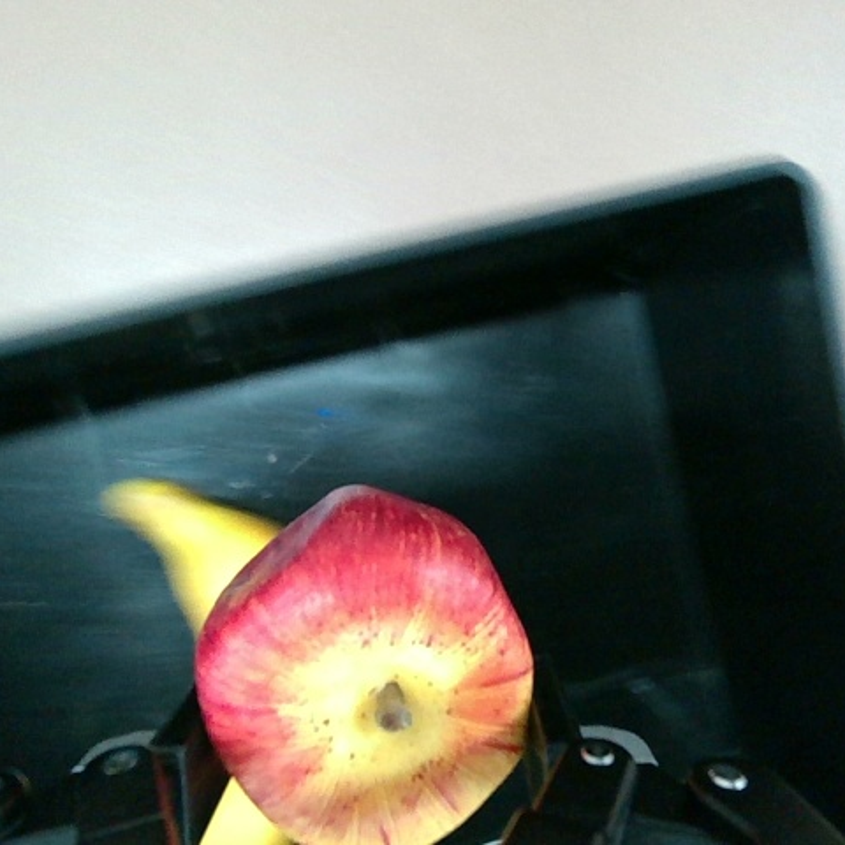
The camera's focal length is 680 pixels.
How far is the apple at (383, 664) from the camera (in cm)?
12.8
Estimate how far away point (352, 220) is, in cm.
26.1
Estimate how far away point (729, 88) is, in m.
0.28
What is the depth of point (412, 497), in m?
0.27
